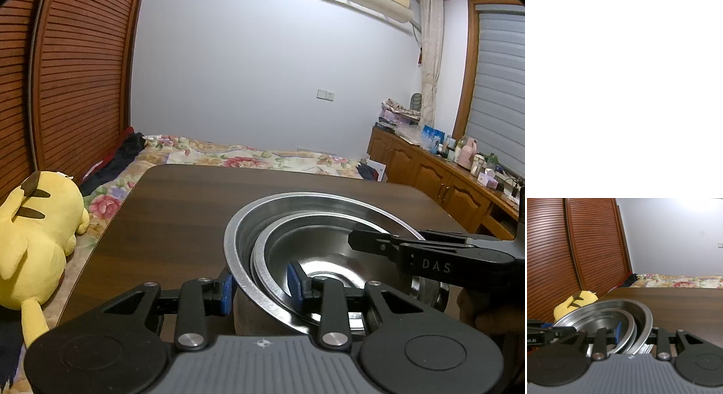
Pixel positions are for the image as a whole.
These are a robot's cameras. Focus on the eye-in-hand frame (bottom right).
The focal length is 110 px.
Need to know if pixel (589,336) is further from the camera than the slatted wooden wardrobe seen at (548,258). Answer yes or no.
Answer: no
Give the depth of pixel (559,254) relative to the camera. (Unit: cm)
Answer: around 72.4 cm
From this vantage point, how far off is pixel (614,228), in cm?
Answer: around 117.5 cm
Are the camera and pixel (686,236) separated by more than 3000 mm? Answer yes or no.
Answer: no
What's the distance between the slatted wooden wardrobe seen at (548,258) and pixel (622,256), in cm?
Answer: around 90.9 cm
